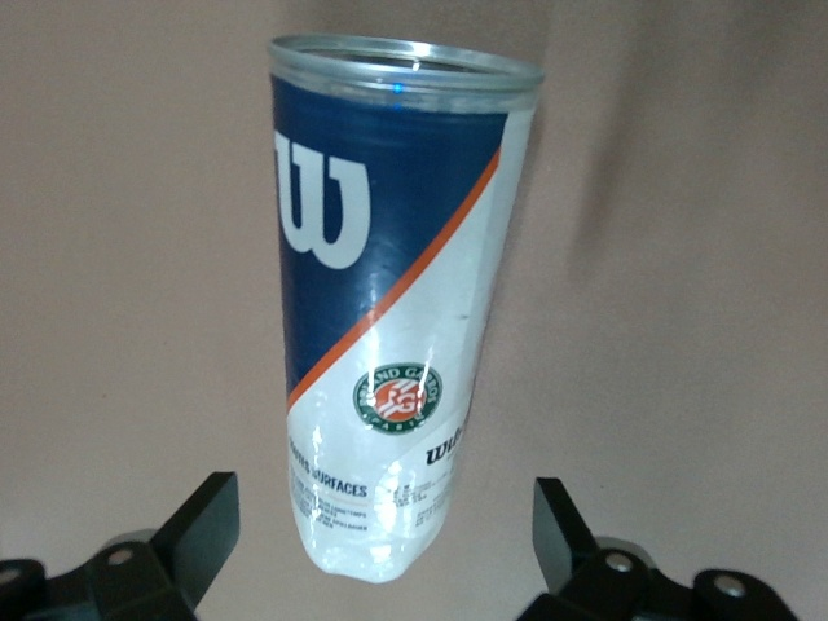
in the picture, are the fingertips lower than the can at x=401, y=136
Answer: Yes.
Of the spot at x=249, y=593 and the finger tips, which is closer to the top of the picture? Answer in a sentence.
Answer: The finger tips are nearer the top of the picture than the spot at x=249, y=593.
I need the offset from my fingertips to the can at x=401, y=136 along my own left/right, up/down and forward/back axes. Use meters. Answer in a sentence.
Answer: That's 0.007 m to the right, 0.107 m up and 0.041 m back.
